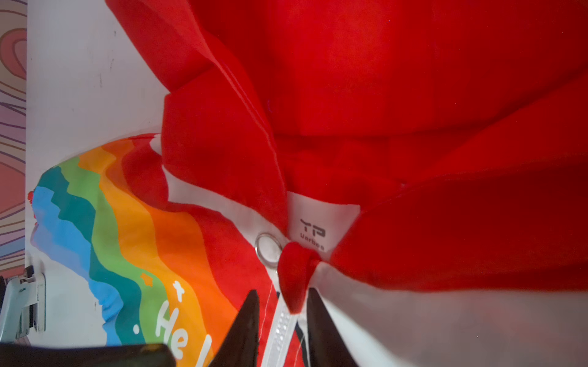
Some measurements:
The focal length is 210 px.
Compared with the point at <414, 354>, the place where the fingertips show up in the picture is higher.
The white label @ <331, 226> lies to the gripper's right.
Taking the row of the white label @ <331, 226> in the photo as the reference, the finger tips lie below it.
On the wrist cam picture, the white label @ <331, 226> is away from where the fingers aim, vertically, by 1.7cm up.
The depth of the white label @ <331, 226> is 11.4cm.
